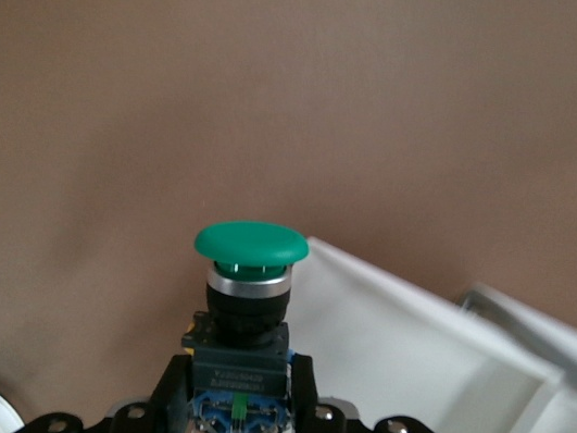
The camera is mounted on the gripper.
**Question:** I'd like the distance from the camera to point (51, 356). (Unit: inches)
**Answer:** Roughly 14.7 inches.

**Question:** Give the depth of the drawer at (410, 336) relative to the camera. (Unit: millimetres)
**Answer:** I'd estimate 310 millimetres.

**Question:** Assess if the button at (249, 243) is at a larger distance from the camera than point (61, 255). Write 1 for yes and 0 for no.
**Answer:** 0

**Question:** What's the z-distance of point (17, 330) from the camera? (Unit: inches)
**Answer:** Somewhere near 14.6 inches.

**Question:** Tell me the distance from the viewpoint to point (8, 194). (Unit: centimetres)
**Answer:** 35.2 centimetres from the camera.

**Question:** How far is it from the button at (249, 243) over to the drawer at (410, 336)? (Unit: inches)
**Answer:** It comes to 8.3 inches.

